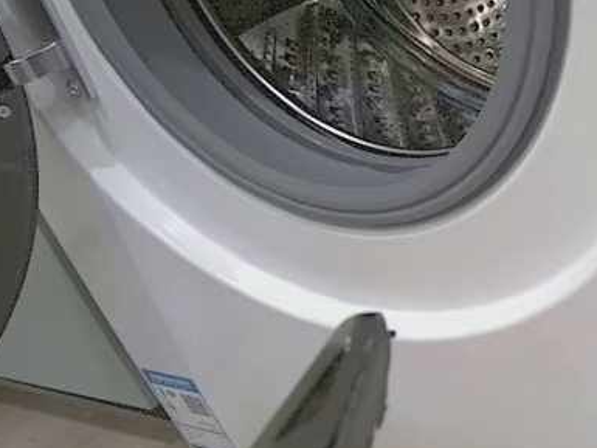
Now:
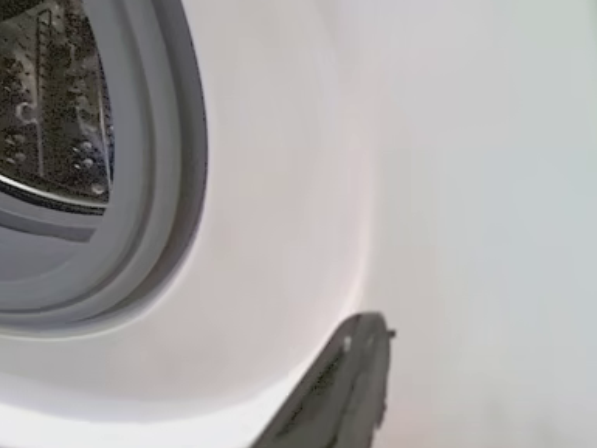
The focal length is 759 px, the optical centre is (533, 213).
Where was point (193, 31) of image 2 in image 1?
[573, 23]
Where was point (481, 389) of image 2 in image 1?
out of view
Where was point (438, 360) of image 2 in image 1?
out of view
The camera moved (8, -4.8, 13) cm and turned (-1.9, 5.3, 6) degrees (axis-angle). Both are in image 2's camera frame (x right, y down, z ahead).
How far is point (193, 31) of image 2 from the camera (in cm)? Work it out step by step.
Same point in image 1: (573, 23)
Lens distortion: small
Without the rotation = (573, 23) rotated by (1.9, -5.3, -6) degrees = (481, -4)
Shift in x = 481 − 193 = 288 px
Pixels from centre = 481 − 533 = -52 px
Depth = (focal length × move right − pixels from centre × move ahead) ÷ shift = (759 × 8 − (-52) × 13) ÷ 288 = (6072 − (-676)) ÷ 288 = 6748 ÷ 288 = 23.4 cm
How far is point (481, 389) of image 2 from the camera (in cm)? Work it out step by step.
Same point in image 1: out of view, so can't triangulate
Estimated depth ≈ 27.6 cm
